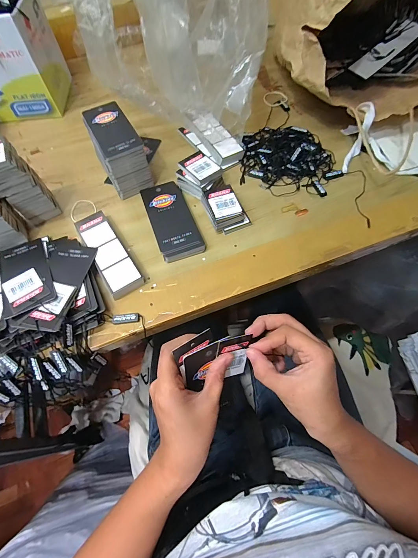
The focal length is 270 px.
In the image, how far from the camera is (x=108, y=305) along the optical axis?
0.306m

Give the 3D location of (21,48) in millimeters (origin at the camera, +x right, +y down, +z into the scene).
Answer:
(-265, -326, 389)

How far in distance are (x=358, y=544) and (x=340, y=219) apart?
0.315 metres

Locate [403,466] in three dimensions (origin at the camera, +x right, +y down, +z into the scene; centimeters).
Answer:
(18.3, 17.6, 25.9)

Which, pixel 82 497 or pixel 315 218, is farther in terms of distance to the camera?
pixel 82 497

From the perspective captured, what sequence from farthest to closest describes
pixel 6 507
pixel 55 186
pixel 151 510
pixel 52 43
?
pixel 6 507, pixel 52 43, pixel 55 186, pixel 151 510

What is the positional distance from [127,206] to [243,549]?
1.247 feet

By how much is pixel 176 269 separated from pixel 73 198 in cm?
19.5

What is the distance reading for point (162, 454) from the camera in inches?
9.31

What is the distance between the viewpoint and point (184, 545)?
23.9 cm

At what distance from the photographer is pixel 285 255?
331mm

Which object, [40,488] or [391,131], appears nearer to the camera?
[391,131]

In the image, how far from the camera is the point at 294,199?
369 mm

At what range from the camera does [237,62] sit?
326 millimetres

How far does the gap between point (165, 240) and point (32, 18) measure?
15.77 inches

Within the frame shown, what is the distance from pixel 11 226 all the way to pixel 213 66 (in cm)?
36.8

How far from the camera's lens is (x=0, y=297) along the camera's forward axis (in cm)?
28.7

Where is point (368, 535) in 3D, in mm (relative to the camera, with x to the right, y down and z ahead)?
(116, 187, 201)

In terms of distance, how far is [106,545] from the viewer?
0.233 m

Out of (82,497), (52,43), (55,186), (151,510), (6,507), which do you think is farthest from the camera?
(6,507)

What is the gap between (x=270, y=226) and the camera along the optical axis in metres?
0.350

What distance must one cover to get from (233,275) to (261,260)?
0.127ft
